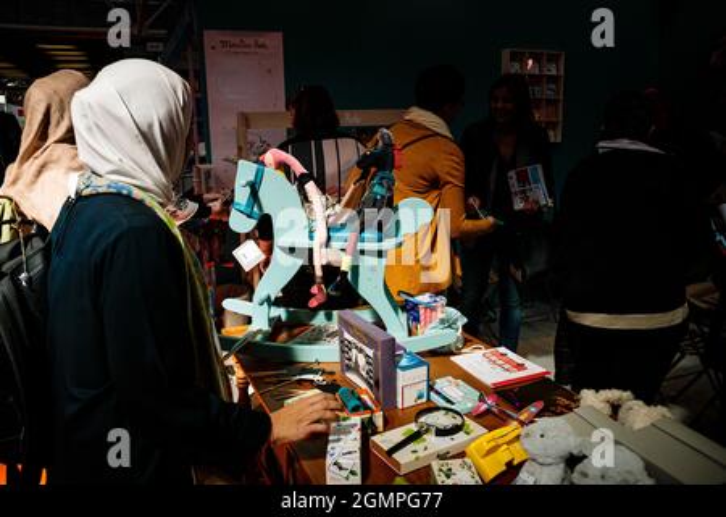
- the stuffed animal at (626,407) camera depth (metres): 1.69
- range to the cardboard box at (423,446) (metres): 1.70
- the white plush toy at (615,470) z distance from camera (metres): 1.42
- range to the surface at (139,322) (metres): 1.40
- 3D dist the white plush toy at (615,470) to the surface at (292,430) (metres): 0.70
